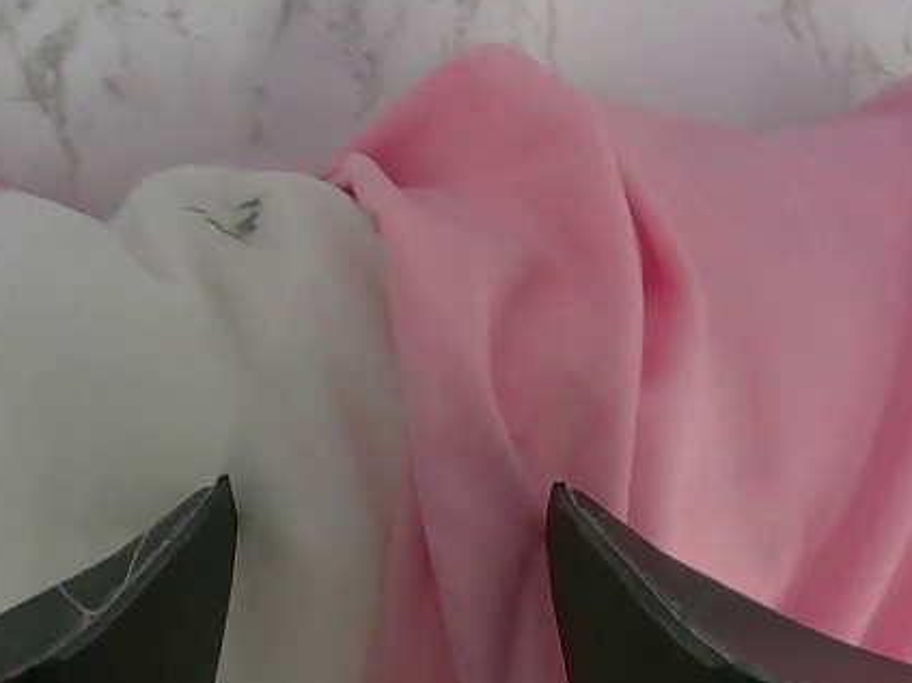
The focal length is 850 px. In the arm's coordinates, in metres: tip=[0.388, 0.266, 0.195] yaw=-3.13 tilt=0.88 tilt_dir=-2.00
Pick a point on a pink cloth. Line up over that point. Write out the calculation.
Pink cloth: pixel (902, 496)
Spot straight below the gripper: (356, 494)
Gap right in the picture ≈ 0.137 m
Gap up in the picture ≈ -0.012 m
Picture right, in the arm's axes = (cos(yaw), sin(yaw)) = (cos(-3.13), sin(-3.13)) = (-1.000, -0.012)
Picture up, in the arm's axes = (-sin(yaw), cos(yaw)) = (0.012, -1.000)
Move = gap right * picture right + gap up * picture up = 0.137 * (-1.000, -0.012) + (-0.012) * (0.012, -1.000) = (-0.137, 0.010) m
Target = tip + move = (0.388, 0.266) + (-0.137, 0.010) = (0.251, 0.276) m
Distance to move = sqrt((-0.137)^2 + 0.010^2) = 0.137 m
Lined up to begin with (within 0.02 m)? 0.137 >= 0.02, so no
